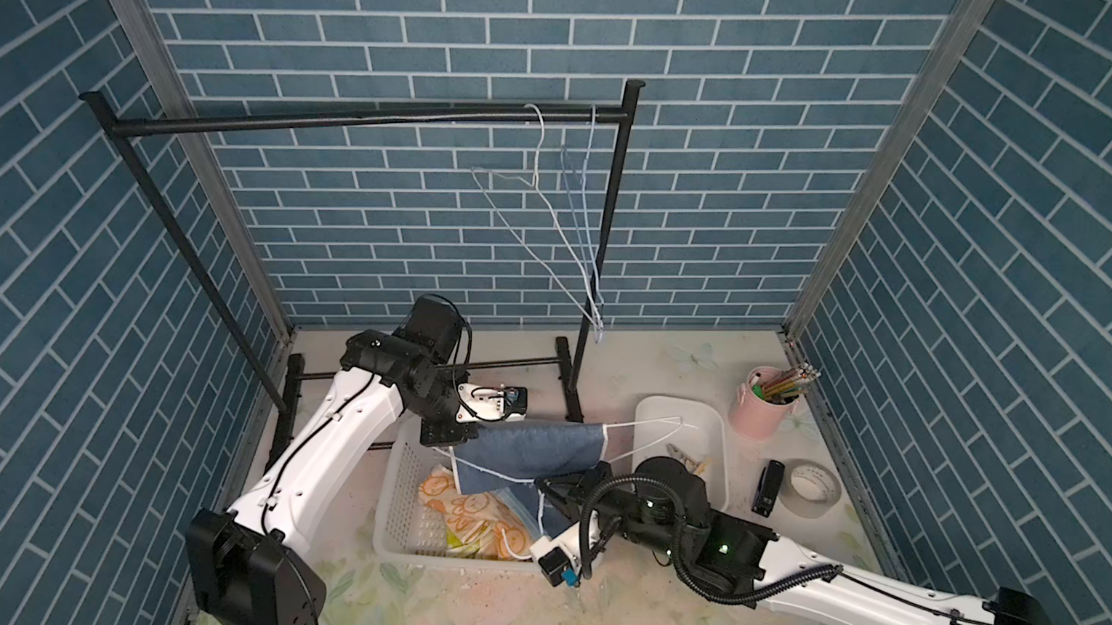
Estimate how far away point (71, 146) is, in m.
0.679
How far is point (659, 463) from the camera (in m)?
0.578
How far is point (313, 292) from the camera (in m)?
1.194
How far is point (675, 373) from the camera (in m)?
1.161
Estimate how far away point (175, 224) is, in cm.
72.8
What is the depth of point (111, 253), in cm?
74.3
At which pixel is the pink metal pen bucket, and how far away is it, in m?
(758, 418), 1.018 m
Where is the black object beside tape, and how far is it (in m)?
(771, 474), 0.968 m
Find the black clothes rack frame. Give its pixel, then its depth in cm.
(107, 113), 60.7 cm
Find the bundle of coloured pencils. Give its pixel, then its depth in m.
(790, 382), 0.940 m
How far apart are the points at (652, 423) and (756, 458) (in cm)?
20.5
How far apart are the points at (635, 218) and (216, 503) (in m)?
0.969
